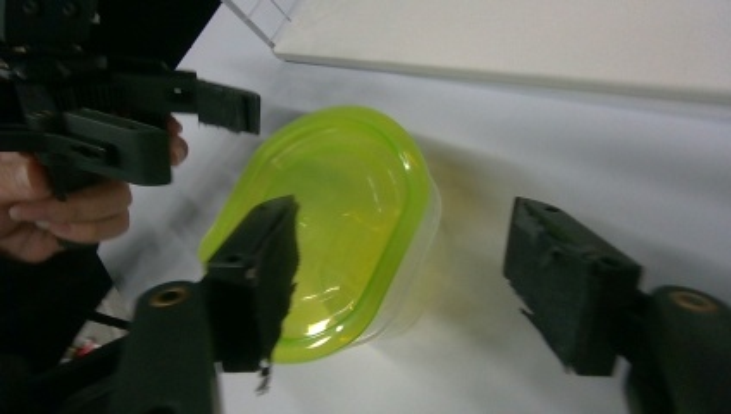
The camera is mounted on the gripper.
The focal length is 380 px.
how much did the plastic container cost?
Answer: can't tell from a photo
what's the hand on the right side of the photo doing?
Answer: the hand is on the left, by a black gripper
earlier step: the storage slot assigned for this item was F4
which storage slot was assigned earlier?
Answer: slot F4
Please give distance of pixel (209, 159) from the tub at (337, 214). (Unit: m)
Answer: 0.229
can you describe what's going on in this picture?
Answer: a plastic container with a green lid sits on a white surface, between the dark jaws of a gripper. at the left, a hand is next to another black gripper-like device. a flat, pale board or panel runs along the top.
